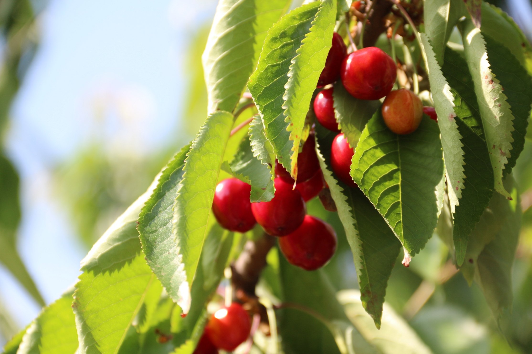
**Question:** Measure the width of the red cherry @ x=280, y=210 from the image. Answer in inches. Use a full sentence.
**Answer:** The physical width of the red cherry @ x=280, y=210 comes out to 0.8 inches.

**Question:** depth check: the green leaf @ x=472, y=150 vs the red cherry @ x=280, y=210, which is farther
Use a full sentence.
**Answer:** Between the green leaf @ x=472, y=150 and the red cherry @ x=280, y=210, the greater distance from the camera belongs to the red cherry.

